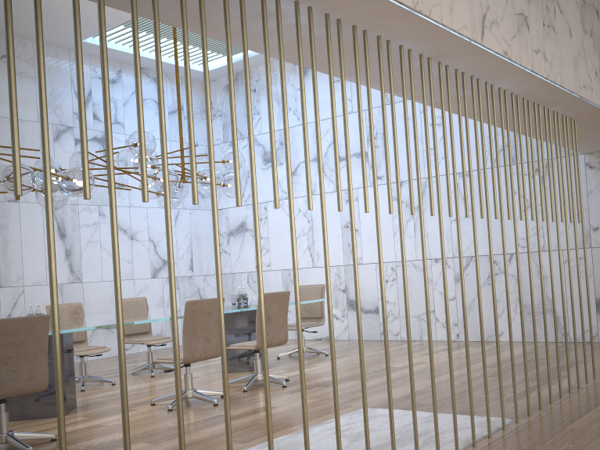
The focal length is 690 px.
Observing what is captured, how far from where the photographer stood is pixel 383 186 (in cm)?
1112

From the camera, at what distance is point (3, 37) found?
1051 cm

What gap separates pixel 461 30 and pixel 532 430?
2.68 metres

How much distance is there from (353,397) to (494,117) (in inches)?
111

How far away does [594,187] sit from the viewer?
9.09m

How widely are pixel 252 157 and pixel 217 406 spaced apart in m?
3.95

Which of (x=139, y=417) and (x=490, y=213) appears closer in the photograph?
(x=139, y=417)

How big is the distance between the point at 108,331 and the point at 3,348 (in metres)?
6.56

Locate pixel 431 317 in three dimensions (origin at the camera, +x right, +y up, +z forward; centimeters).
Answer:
(201, -141, 1054)

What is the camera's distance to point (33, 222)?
1055 centimetres

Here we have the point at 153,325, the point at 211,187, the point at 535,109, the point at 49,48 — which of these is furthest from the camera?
the point at 153,325

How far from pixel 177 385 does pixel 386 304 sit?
28.7 ft

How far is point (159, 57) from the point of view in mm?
2599

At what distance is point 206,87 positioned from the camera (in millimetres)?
2778

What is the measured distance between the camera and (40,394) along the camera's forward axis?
634 cm

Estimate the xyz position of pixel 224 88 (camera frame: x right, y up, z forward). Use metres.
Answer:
(-1.43, 2.59, 13.38)

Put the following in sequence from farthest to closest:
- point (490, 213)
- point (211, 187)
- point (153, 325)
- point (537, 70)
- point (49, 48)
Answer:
point (153, 325)
point (49, 48)
point (490, 213)
point (537, 70)
point (211, 187)

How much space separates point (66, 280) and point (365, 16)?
8.47 metres

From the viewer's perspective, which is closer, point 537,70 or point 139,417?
point 537,70

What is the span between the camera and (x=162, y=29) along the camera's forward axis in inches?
431

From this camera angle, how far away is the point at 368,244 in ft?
37.0

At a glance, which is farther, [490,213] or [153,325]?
[153,325]

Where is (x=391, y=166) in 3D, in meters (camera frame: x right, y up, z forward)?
(1.45, 0.93, 11.04)
